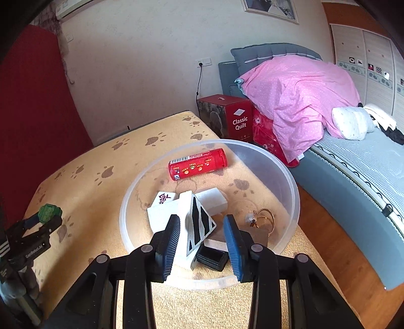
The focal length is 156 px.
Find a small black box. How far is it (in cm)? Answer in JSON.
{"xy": [212, 258], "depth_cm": 13.1}
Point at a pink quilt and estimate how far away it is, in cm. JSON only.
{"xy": [298, 101], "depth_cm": 75.8}
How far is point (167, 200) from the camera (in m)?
0.20
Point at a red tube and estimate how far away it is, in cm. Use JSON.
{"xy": [198, 164], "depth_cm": 23.5}
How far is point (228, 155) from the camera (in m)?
0.27
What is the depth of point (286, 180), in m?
0.17
